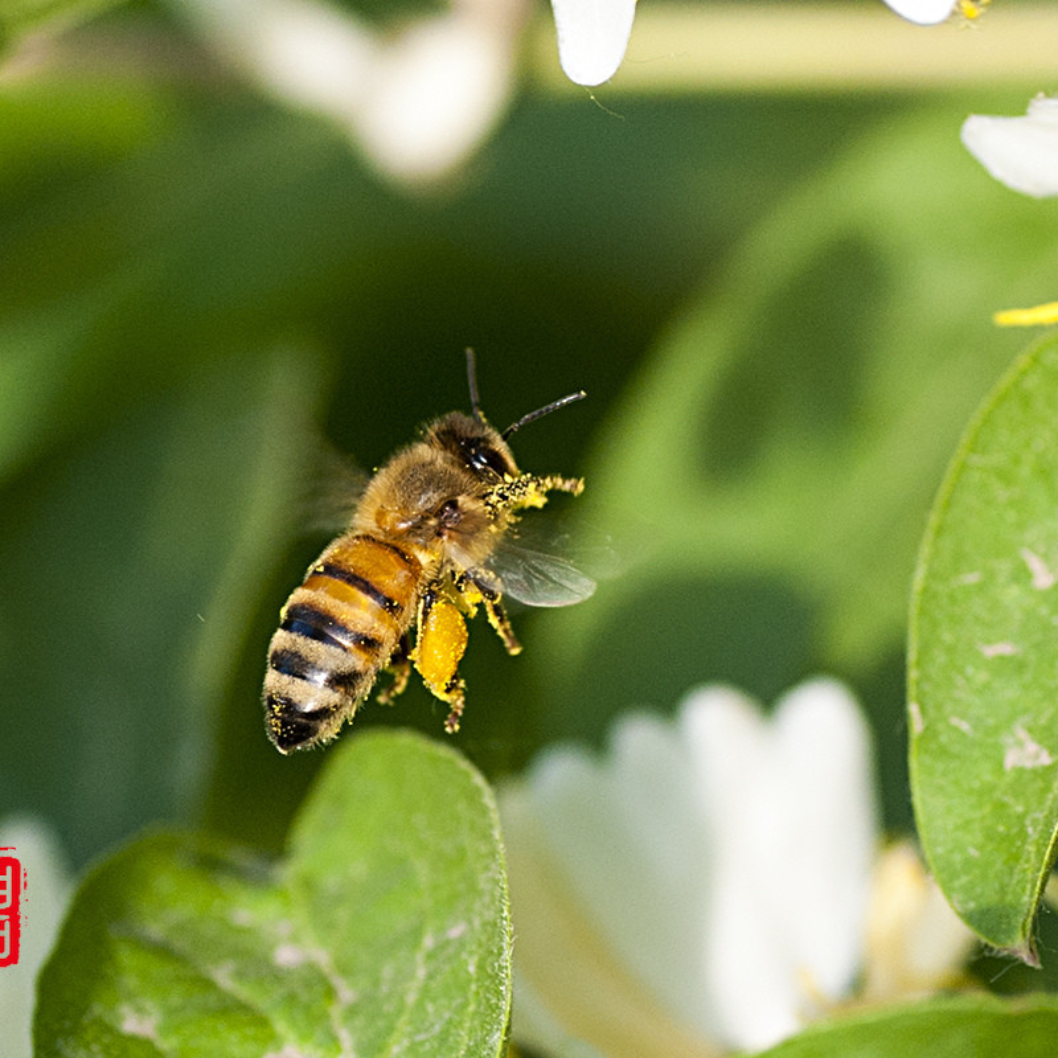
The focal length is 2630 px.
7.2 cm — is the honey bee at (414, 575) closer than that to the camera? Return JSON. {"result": false}
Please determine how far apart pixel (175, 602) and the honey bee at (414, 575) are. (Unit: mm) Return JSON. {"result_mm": 36}
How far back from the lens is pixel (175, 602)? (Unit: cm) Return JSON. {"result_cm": 13}
